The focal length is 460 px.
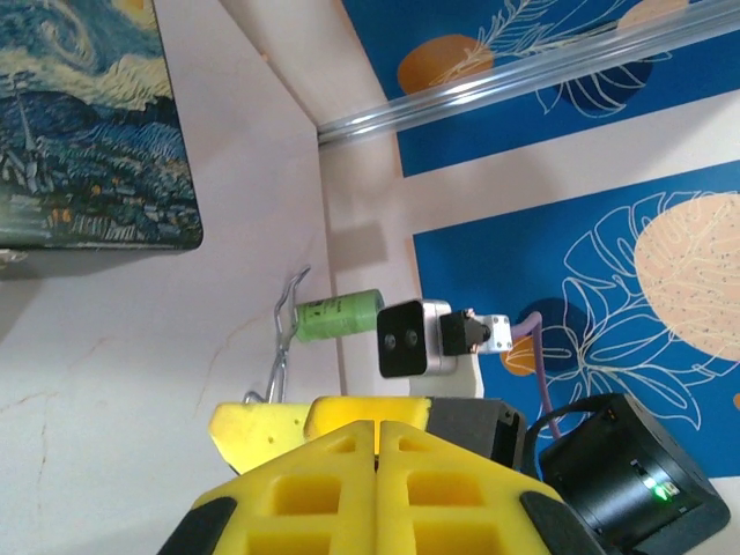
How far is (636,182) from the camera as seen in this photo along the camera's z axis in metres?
0.69

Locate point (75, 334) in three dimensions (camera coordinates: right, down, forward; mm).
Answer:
(-182, 36, 277)

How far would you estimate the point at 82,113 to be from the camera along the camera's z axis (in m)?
0.21

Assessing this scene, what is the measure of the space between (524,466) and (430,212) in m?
0.64

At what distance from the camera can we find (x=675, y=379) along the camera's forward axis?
0.61m

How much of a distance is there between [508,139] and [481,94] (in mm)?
96

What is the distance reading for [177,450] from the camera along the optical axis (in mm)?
337

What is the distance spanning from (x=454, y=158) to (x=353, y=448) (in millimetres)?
772

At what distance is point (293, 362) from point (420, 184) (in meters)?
0.42

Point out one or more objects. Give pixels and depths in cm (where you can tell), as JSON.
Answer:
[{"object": "green cylinder", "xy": [335, 315], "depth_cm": 54.6}, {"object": "bent silver wire", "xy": [283, 335]}]

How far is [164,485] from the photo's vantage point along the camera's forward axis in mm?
318

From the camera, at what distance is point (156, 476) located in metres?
0.31

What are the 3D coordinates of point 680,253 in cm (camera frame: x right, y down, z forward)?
(44.7, -3.3, 65.0)

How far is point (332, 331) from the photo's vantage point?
0.55 meters

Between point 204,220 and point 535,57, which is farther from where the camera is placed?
point 535,57

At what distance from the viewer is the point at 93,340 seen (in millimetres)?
288

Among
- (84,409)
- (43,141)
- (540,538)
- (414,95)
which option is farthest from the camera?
(414,95)

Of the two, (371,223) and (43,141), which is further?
(371,223)
